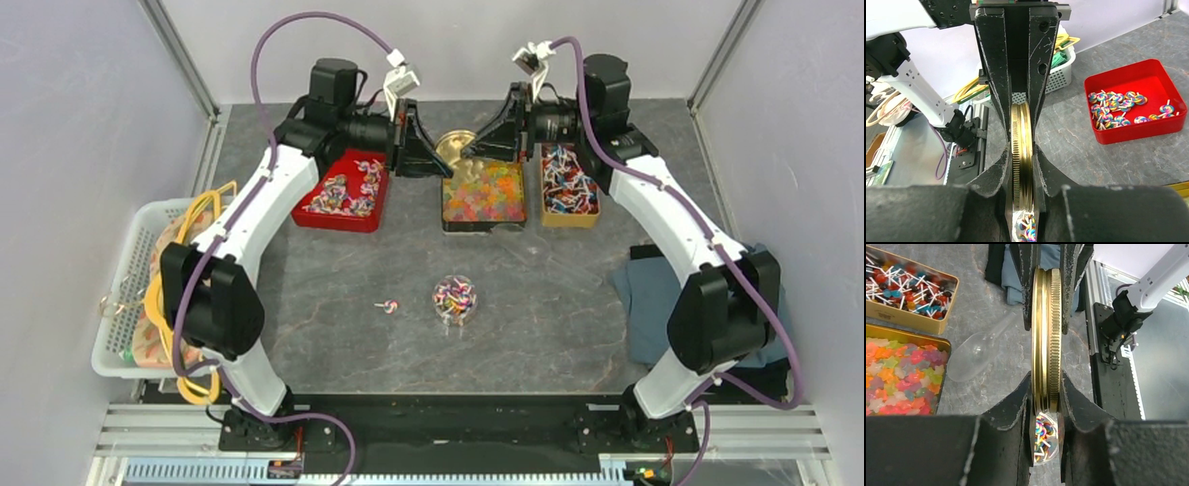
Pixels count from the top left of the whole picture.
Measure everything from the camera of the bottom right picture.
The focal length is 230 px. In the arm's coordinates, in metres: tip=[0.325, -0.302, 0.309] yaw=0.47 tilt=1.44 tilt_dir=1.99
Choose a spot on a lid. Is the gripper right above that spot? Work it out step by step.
Lid: at (1047, 333)
Spot straight below the gripper: (979, 443)
Error right in the picture ≈ -0.020 m (measured in the arm's xy plane; from this camera angle, the point appears right of the landing spot)
Error up in the picture ≈ -0.003 m
Picture right, in the arm's axes = (cos(yaw), sin(yaw)) = (cos(0.47), sin(0.47)) = (0.892, 0.453)
Picture up, in the arm's axes = (-sin(yaw), cos(yaw)) = (-0.453, 0.892)
Move = error right · picture right + error up · picture up = -0.020 · (0.892, 0.453) + (-0.003) · (-0.453, 0.892) = (-0.016, -0.012) m
New position = tip + move = (0.325, -0.302) + (-0.016, -0.012) = (0.309, -0.314) m
Distance to move = √((-0.016)² + (-0.012)²) = 0.02000 m
Lined up (within 0.02 m)? 0.02000 ≥ 0.02, so no
